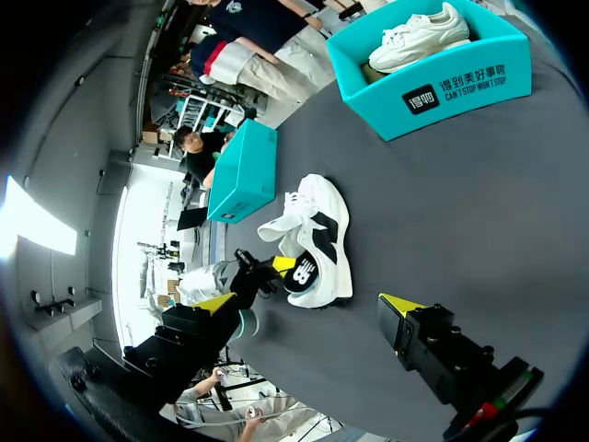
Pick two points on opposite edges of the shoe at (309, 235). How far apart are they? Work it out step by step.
True span: about 24.5 cm
Opposite edges: (290, 192), (338, 299)
Span in the image = sqrt((338 - 290)^2 + (299 - 192)^2) = 117 px
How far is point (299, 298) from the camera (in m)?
0.323
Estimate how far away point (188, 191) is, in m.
3.454
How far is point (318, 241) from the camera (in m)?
0.348
